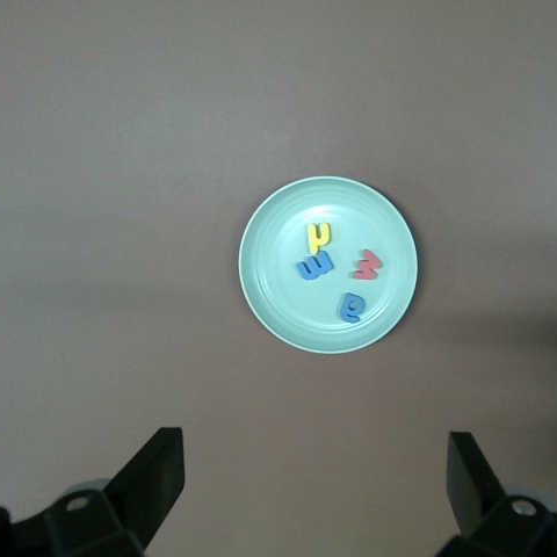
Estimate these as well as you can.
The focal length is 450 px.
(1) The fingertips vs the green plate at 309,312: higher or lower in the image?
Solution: Lower.
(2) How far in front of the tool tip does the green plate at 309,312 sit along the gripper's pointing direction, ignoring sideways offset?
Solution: 0.369 m.
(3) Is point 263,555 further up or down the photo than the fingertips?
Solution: Down.
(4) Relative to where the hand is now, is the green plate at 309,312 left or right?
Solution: Left.
